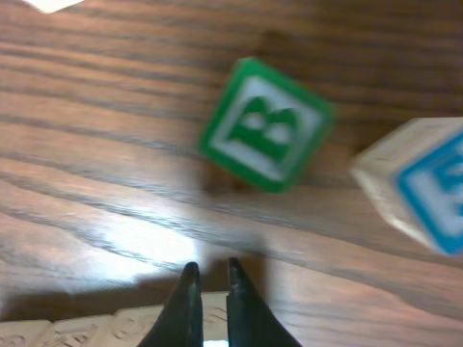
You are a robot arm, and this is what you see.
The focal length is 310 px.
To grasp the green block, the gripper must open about 1.2 inches.
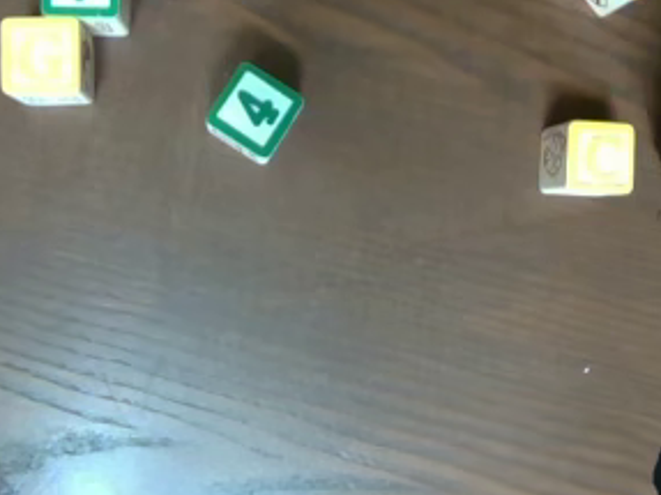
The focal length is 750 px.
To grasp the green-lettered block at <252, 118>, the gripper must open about 1.2 inches.
